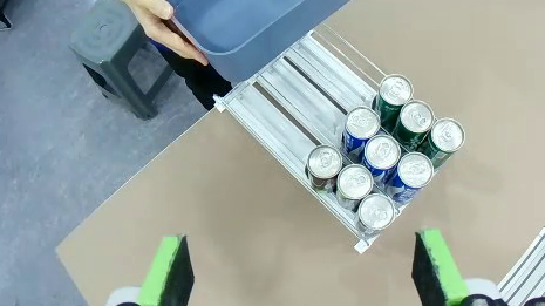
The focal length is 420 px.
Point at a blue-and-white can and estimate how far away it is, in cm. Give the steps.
Pixel: (414, 172)
Edge pixels: (397, 166), (420, 188)
Size in the image = √((420 - 397)² + (188 - 166)²) = 32 px
True size ≈ 4.5 cm
Depth = focal length × true size / size in the image = 420 × 4.5 / 32 = 59.1 cm
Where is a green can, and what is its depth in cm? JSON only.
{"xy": [396, 88], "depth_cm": 54.3}
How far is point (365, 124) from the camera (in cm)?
61.0
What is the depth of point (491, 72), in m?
0.78
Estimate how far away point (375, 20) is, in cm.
83.9
